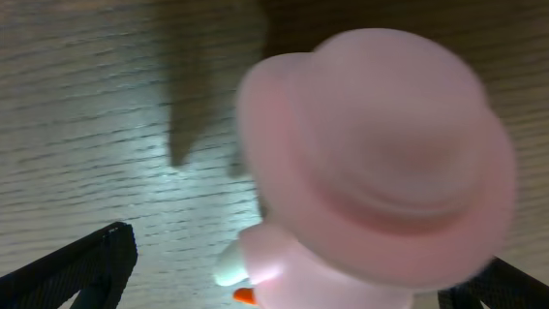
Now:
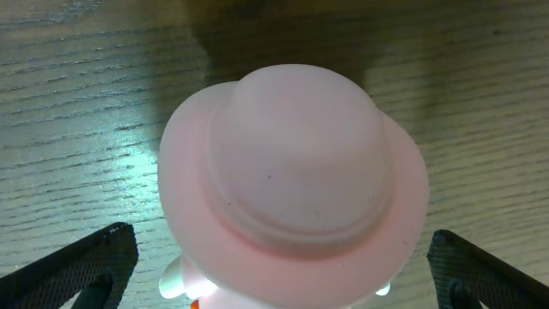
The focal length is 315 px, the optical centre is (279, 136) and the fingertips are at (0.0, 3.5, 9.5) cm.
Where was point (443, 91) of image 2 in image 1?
[508, 64]
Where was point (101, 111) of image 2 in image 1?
[146, 86]
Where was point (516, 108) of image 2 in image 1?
out of view
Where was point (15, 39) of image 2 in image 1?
[66, 10]
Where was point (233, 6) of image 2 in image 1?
out of view
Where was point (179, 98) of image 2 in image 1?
[225, 72]
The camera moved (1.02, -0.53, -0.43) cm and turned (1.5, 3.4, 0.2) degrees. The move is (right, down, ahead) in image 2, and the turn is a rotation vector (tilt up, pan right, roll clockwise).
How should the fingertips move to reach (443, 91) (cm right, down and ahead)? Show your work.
In image 1: (508, 64)
Lens distortion: small
Without the rotation = (508, 64) rotated by (-1.5, -3.4, -0.2) degrees = (479, 75)
Parallax in x = 479 - 443 = 36 px
Pixels from centre = 479 - 279 = 200 px
Depth = (focal length * move right - pixels from centre * move ahead) / parallax = (315 * 1.02 - 200 * (-0.43)) / 36 = (321.3 - (-86)) / 36 = 407.3 / 36 = 11.3 cm
Right of the camera = (x - centre x) * depth / focal length = (443 - 279) * 11.3 / 315 = 5.9 cm
Down from the camera = (y - centre y) * depth / focal length = (91 - 136) * 11.3 / 315 = -1.6 cm
From the fingertips = (right, down, depth) - fingertips = (5.9, -1.6, 11.3) - (0.0, 3.5, 9.5) = (5.9, -5.1, 1.8) cm
If I closed now, would that point be between the fingertips? no
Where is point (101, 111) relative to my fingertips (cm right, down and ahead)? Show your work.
In image 1: (146, 86)
Lens distortion: small
Without the rotation = (146, 86) rotated by (-1.5, -3.4, -0.2) degrees = (124, 94)
Parallax in x = 124 - 101 = 23 px
Pixels from centre = 124 - 279 = -155 px
Depth = (focal length * move right - pixels from centre * move ahead) / parallax = (315 * 1.02 - (-155) * (-0.43)) / 23 = (321.3 - 66.65) / 23 = 254.65 / 23 = 11.1 cm
Right of the camera = (x - centre x) * depth / focal length = (101 - 279) * 11.1 / 315 = -6.3 cm
Down from the camera = (y - centre y) * depth / focal length = (111 - 136) * 11.1 / 315 = -0.9 cm
From the fingertips = (right, down, depth) - fingertips = (-6.3, -0.9, 11.1) - (0.0, 3.5, 9.5) = (-6.3, -4.4, 1.6) cm
If I closed now, would that point be between the fingertips? no
